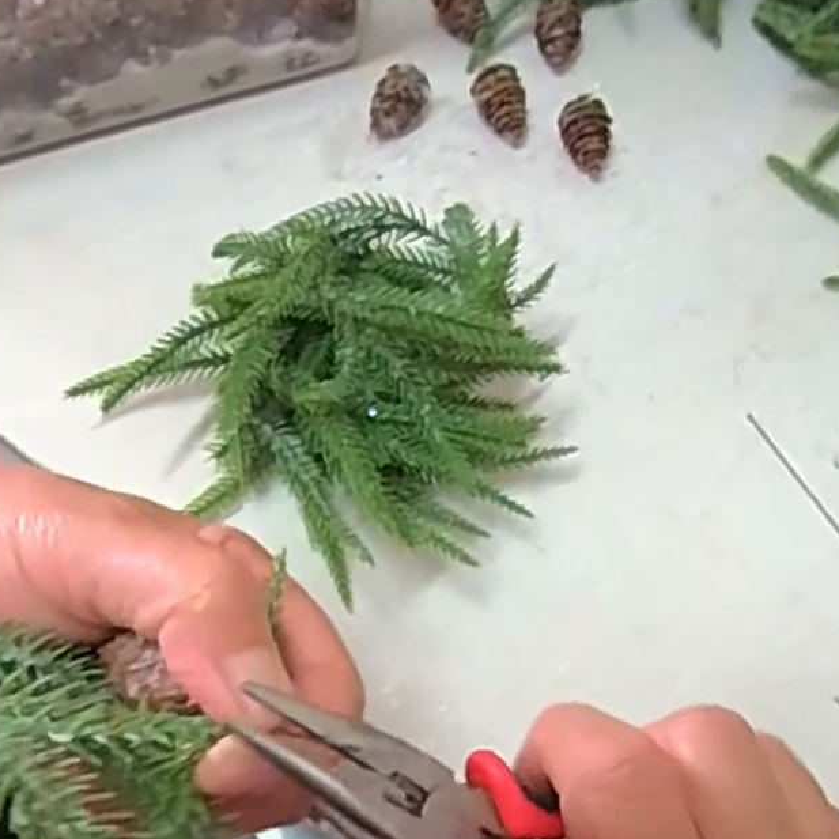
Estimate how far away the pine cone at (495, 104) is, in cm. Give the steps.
Opposite edges: (488, 65), (520, 145)
Actual span ≈ 3.9 cm
Span in the image = √((520 − 488)² + (145 − 65)²) = 86 px
Focal length ≈ 990 px
Distance = focal length × actual span ÷ span in the image = 990 × 3.9 ÷ 86 = 44.9 cm
